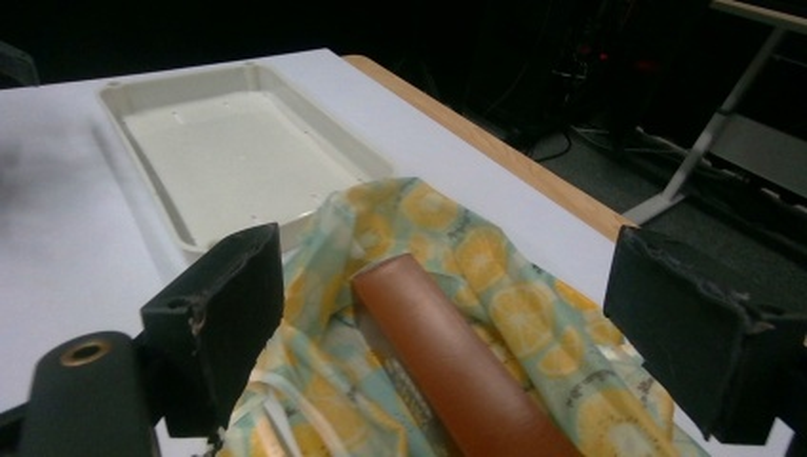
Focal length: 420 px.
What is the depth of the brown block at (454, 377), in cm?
25.1
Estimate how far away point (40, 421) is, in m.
0.05
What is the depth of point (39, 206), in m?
0.37
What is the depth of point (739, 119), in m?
1.39
